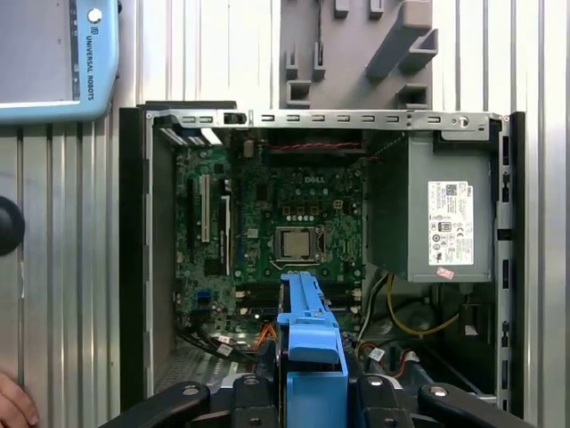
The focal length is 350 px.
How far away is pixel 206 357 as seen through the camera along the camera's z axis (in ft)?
1.417

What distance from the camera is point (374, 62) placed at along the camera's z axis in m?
0.438

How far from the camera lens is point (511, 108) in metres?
0.486

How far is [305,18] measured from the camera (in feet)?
1.536

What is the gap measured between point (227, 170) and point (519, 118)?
0.321 m

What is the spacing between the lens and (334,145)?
1.037ft

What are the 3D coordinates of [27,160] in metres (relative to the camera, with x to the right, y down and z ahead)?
(-0.346, -0.078, 0.467)

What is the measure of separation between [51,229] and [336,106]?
1.365 feet

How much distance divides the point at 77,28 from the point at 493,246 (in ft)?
1.747

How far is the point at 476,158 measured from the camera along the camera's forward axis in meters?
0.325

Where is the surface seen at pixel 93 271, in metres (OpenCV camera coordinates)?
(-0.257, 0.072, 0.470)

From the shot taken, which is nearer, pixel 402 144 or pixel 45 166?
pixel 402 144

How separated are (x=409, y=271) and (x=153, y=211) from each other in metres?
0.238

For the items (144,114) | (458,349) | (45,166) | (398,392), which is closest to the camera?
(398,392)

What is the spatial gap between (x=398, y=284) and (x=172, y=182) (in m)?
0.328

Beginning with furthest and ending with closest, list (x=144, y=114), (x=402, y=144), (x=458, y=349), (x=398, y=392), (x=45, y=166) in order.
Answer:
(x=45, y=166) > (x=458, y=349) > (x=402, y=144) > (x=144, y=114) > (x=398, y=392)

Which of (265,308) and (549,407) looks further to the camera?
(549,407)

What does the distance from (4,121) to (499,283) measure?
58.9 centimetres

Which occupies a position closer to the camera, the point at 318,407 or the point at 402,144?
the point at 318,407

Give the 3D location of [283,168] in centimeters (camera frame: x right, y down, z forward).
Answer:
(-0.2, -6.5, 45.8)

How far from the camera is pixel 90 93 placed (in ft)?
1.409

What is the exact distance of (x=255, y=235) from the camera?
45.8cm

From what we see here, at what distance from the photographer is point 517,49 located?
1.595 feet
